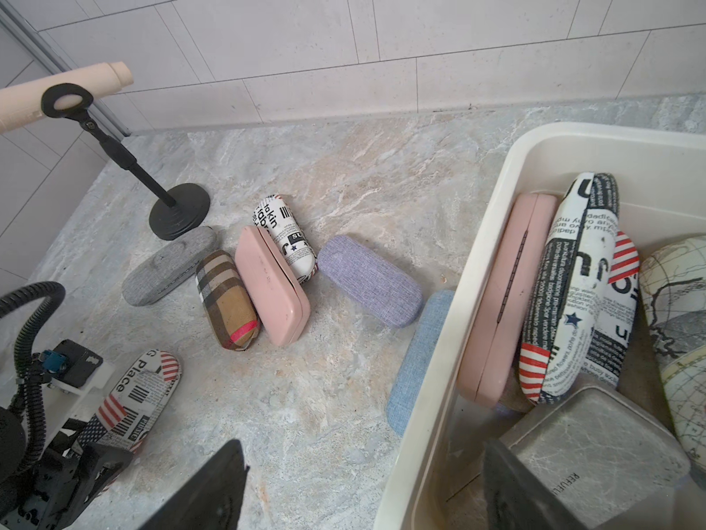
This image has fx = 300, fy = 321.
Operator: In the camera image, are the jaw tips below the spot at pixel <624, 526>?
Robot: No.
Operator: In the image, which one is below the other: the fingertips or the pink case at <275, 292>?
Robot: The fingertips.
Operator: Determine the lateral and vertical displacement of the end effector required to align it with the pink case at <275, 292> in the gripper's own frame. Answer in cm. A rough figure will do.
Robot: Left by 11 cm, then down by 9 cm.
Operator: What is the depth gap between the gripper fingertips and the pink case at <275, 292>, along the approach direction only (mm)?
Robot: 263 mm.
